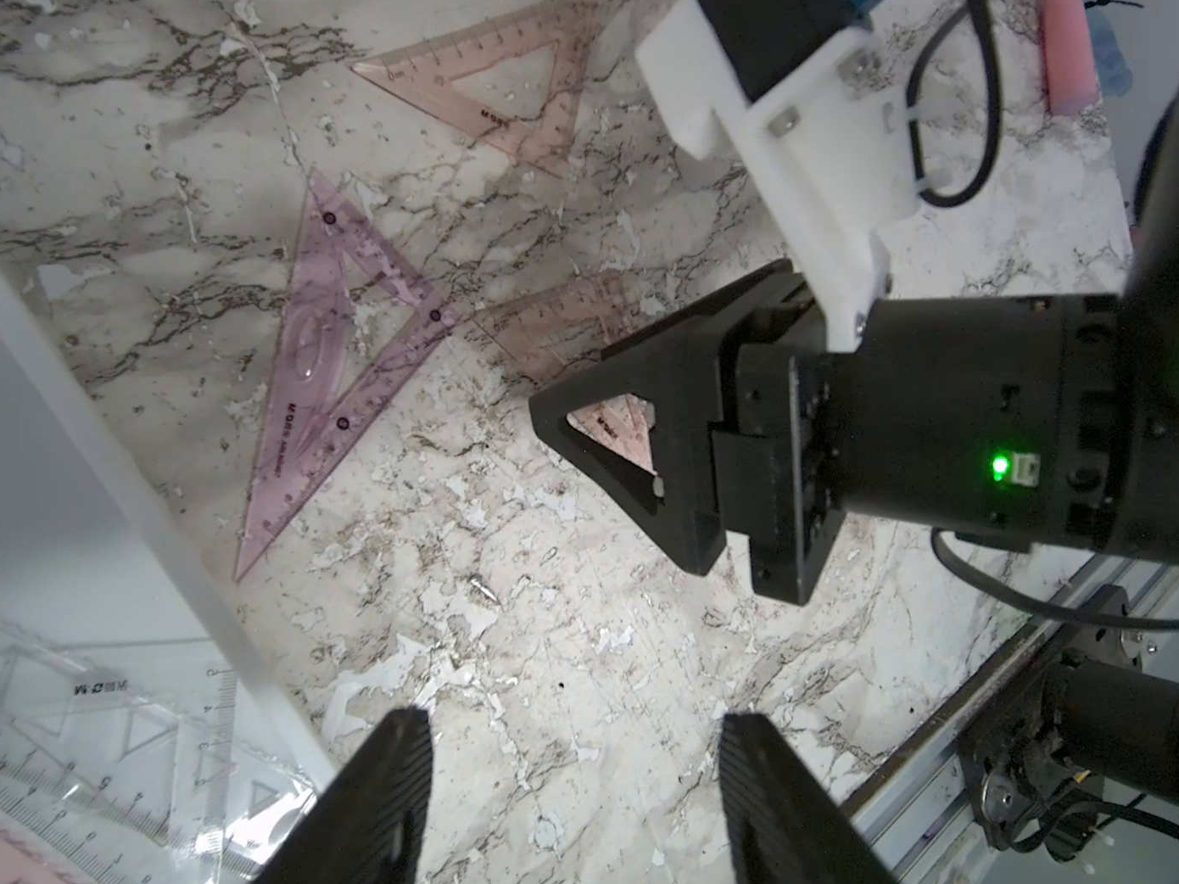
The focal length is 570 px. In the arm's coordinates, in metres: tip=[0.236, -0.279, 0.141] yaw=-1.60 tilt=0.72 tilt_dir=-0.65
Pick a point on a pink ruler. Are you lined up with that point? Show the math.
Pink ruler: pixel (534, 325)
Spot straight below the gripper: (412, 591)
Gap right in the picture: about 0.046 m
Gap up in the picture: about 0.098 m
Picture right, in the arm's axes = (cos(yaw), sin(yaw)) = (cos(-1.60), sin(-1.60)) = (-0.029, -1.000)
Picture up, in the arm's axes = (-sin(yaw), cos(yaw)) = (1.000, -0.029)
Move = gap right * picture right + gap up * picture up = 0.046 * (-0.029, -1.000) + 0.098 * (1.000, -0.029) = (0.097, -0.049) m
Target = tip + move = (0.236, -0.279) + (0.097, -0.049) = (0.333, -0.328) m
Length of the move = sqrt(0.097^2 + (-0.049)^2) = 0.109 m
Lined up (within 0.02 m)? 0.109 >= 0.02, so no
